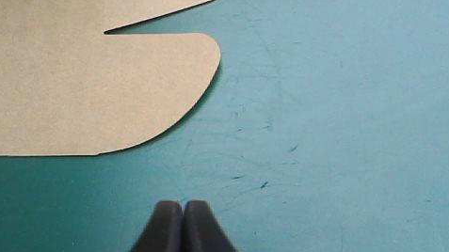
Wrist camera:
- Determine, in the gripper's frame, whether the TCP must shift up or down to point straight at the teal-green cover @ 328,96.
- Shift down.
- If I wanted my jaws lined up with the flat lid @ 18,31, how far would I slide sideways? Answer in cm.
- I'd say 13 cm to the left.
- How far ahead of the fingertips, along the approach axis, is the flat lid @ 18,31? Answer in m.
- About 0.28 m, forward only.
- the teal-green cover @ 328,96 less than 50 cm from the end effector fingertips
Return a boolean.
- True
